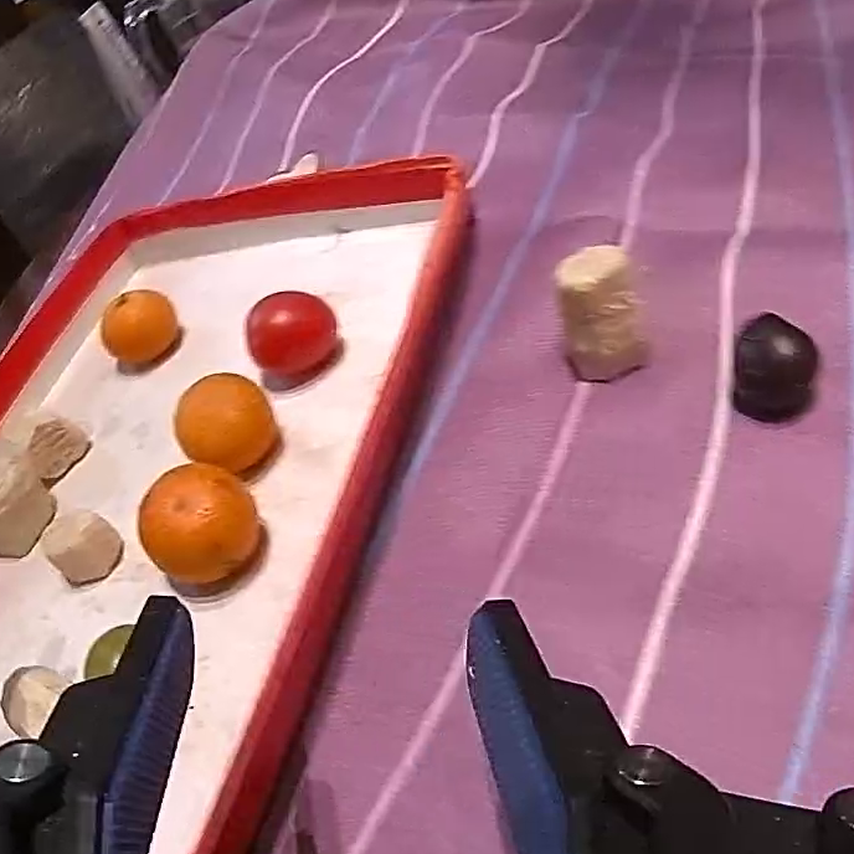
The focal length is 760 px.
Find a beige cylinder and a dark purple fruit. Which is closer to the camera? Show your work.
Beige cylinder: pixel (605, 314), depth ≈ 21.2 cm
Dark purple fruit: pixel (775, 366), depth ≈ 18.2 cm
Compare the depths: 18.2 < 21.2
Answer: dark purple fruit
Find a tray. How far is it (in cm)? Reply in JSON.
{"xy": [400, 382], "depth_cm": 22.3}
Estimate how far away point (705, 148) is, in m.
0.283
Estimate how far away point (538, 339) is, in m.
0.248
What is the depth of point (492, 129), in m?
0.351
